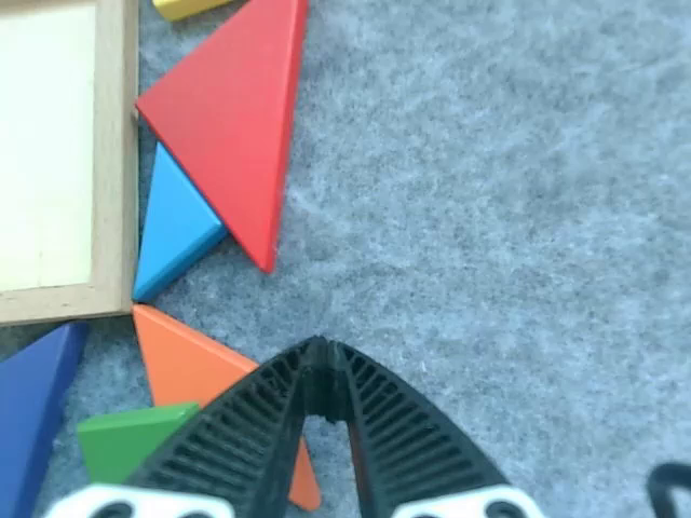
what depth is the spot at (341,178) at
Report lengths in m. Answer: 0.144
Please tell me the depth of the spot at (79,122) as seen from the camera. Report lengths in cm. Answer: 15.3
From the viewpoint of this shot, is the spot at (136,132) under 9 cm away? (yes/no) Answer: No.
